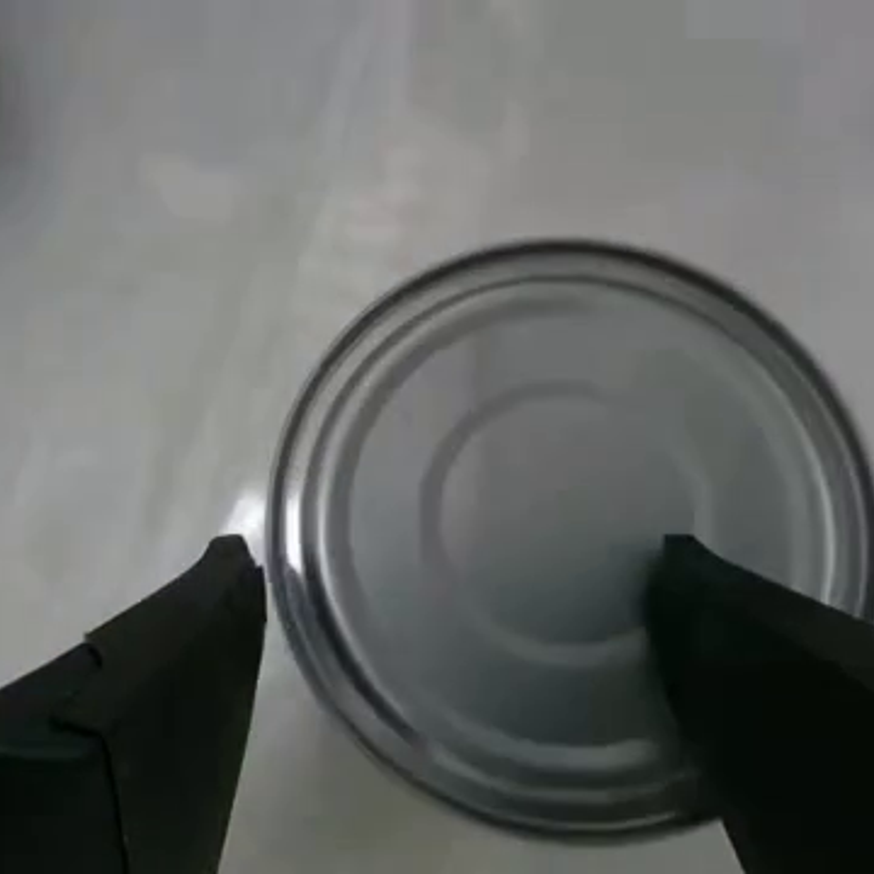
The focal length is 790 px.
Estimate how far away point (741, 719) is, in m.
0.082
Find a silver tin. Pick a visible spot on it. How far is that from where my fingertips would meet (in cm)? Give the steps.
Where the fingertips would meet: at (454, 583), depth ≈ 11.0 cm
Silver tin: at (564, 409), depth ≈ 11.4 cm
Forward = object depth - fingertip depth = 11.4 - 11.0 = 0.4 cm
Right of the fingertips ≈ 1.6 cm
Down from the fingertips ≈ -2.4 cm
Distance = √(forward² + right² + down²) = √(0.4² + 1.6² + (-2.4)²) = 2.9 cm
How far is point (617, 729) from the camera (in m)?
0.105
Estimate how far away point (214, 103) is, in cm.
16.9
